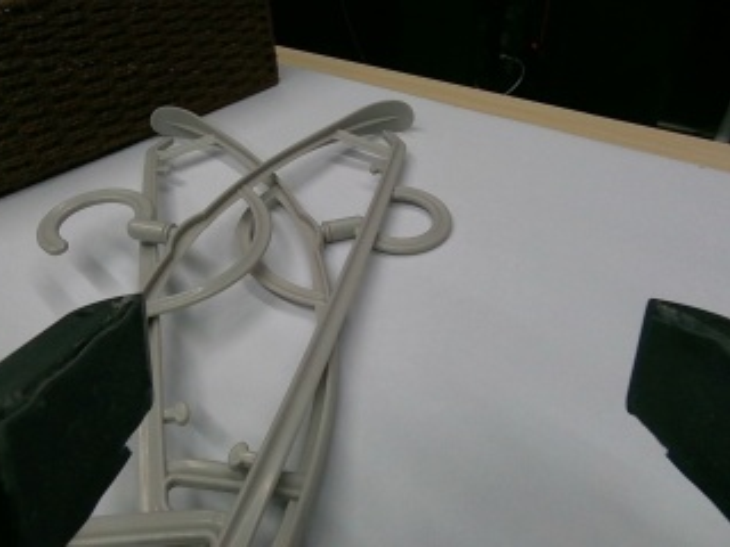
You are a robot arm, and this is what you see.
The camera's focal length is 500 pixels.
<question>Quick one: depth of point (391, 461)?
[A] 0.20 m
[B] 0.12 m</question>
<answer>A</answer>
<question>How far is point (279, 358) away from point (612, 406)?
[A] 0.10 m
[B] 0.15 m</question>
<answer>B</answer>
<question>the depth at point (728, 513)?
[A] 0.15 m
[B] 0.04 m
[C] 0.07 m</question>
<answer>C</answer>
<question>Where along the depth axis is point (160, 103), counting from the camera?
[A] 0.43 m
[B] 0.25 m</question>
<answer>A</answer>
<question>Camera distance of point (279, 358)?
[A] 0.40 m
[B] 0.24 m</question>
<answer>B</answer>
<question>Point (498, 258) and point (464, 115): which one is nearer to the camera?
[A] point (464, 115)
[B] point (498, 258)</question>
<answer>B</answer>
